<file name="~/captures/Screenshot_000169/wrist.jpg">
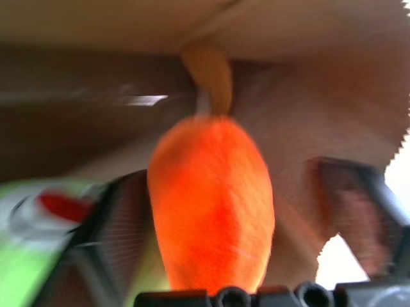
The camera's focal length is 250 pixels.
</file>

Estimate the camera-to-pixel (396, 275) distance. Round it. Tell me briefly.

I'd estimate 6 cm.

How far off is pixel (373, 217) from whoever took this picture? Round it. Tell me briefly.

It's 7 cm away.

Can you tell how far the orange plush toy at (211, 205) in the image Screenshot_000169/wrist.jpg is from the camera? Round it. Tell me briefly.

Approximately 8 cm.

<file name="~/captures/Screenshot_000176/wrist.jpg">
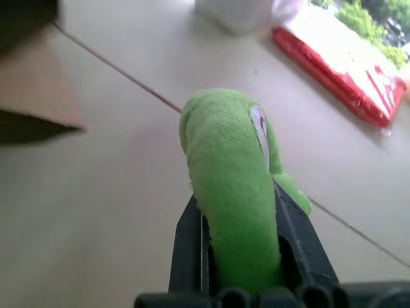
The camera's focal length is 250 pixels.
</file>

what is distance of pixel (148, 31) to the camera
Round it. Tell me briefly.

The camera is 26 cm from pixel (148, 31).

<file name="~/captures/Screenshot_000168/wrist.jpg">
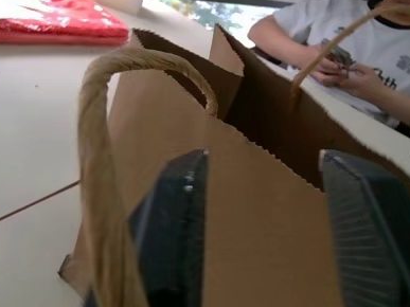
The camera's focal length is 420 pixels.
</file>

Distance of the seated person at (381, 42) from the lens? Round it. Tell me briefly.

About 103 cm from the camera.

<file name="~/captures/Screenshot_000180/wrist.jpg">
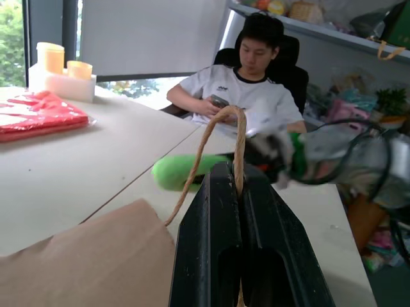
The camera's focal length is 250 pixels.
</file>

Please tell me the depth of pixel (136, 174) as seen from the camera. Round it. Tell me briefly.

I'd say 42 cm.

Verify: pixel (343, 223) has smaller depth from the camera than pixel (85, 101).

yes

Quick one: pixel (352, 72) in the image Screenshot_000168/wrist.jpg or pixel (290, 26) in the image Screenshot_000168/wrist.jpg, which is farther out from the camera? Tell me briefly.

My answer is pixel (290, 26) in the image Screenshot_000168/wrist.jpg.

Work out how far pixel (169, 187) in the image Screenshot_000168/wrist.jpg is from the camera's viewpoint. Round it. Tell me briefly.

It's about 8 cm away.

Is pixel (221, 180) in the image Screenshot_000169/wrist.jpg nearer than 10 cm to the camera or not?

yes

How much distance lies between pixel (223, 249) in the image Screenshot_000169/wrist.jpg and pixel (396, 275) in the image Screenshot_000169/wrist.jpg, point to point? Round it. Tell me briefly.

I get 4 cm.

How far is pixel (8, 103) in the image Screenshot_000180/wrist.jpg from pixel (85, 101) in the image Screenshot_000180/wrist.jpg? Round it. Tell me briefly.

Looks like 20 cm.

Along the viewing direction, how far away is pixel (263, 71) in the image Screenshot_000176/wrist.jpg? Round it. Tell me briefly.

Close to 32 cm.

